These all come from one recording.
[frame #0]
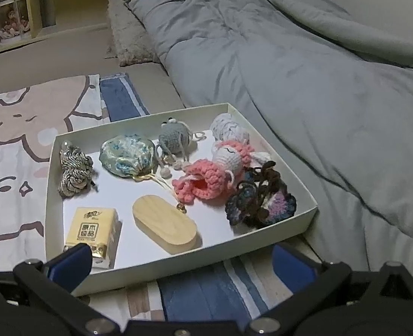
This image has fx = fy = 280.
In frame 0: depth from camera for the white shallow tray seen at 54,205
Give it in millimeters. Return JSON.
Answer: {"answer_mm": 335}
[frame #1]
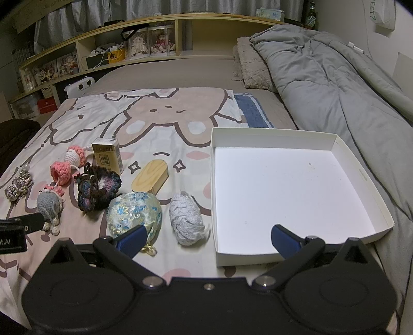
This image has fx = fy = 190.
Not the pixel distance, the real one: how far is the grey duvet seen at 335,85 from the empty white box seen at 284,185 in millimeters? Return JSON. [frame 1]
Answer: {"answer_mm": 488}
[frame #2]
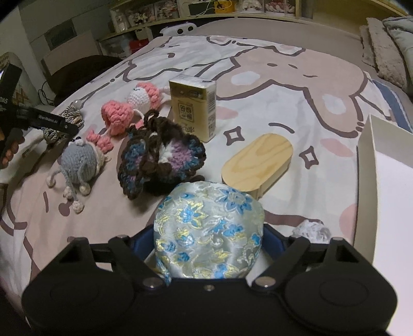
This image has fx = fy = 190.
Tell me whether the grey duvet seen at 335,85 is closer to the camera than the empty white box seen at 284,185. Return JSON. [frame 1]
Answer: {"answer": false}
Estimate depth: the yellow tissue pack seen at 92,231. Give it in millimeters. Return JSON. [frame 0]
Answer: {"answer_mm": 305}
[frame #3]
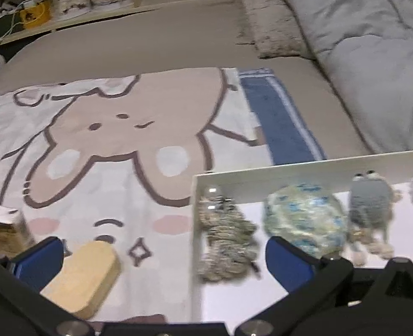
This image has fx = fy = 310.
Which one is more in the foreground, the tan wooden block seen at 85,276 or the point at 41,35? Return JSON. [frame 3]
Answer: {"answer": "tan wooden block seen at 85,276"}
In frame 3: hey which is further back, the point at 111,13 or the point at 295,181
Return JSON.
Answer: {"answer": "point at 111,13"}
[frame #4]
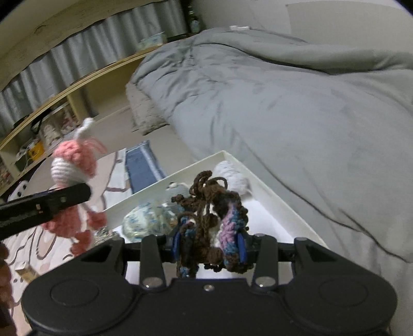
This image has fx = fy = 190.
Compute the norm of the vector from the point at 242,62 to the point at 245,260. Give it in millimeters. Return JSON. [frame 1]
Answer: {"answer_mm": 864}
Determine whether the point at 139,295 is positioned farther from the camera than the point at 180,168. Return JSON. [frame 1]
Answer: {"answer": false}
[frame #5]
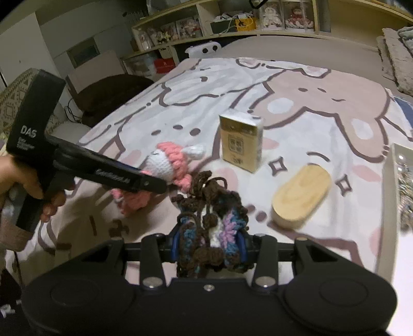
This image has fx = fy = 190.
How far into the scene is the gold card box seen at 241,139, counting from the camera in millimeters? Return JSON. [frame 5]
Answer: {"answer_mm": 231}
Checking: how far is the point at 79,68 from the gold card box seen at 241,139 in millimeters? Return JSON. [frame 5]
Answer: {"answer_mm": 1780}
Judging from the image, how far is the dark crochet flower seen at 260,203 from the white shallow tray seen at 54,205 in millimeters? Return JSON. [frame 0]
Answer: {"answer_mm": 268}
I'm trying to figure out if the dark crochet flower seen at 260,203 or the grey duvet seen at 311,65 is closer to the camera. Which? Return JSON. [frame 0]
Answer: {"answer": "dark crochet flower"}
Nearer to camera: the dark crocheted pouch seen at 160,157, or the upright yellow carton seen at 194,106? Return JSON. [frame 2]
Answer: {"answer": "dark crocheted pouch"}
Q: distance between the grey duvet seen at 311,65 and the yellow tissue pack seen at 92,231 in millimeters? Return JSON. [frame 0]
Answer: {"answer_mm": 435}
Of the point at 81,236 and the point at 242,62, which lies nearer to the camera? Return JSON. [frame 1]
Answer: {"answer": "point at 81,236"}
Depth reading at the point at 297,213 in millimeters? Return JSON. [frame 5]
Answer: {"answer_mm": 186}
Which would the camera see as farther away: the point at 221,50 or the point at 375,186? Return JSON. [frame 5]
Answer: {"answer": "point at 221,50"}
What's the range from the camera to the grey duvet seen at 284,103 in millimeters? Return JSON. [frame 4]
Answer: {"answer_mm": 286}
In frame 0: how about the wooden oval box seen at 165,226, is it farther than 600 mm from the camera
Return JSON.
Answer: {"answer": false}
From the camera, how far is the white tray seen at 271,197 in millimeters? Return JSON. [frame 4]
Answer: {"answer_mm": 268}
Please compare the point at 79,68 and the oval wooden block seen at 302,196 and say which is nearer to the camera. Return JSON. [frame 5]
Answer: {"answer": "oval wooden block seen at 302,196"}
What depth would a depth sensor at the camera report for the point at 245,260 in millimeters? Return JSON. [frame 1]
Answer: {"answer_mm": 228}
